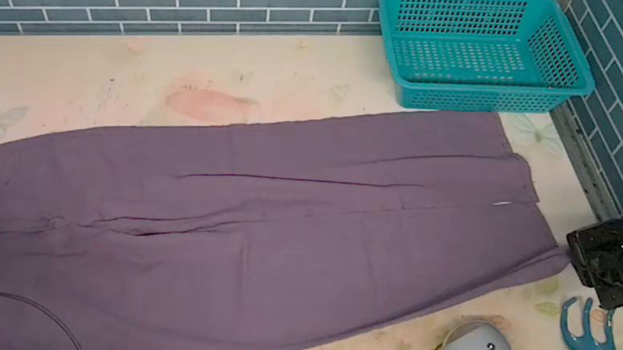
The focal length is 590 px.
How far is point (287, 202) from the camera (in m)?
0.98
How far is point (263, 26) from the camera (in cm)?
126.1
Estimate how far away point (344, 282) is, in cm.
91.3
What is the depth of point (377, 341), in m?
0.85
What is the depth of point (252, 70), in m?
1.18
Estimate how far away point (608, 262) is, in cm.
72.1
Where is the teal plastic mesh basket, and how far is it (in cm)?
(443, 50), 121.7 cm
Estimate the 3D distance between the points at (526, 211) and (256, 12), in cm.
62.1
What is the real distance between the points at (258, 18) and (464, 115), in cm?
44.9
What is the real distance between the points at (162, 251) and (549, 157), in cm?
70.1
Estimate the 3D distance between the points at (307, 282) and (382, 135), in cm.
32.1
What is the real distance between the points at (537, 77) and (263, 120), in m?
0.55
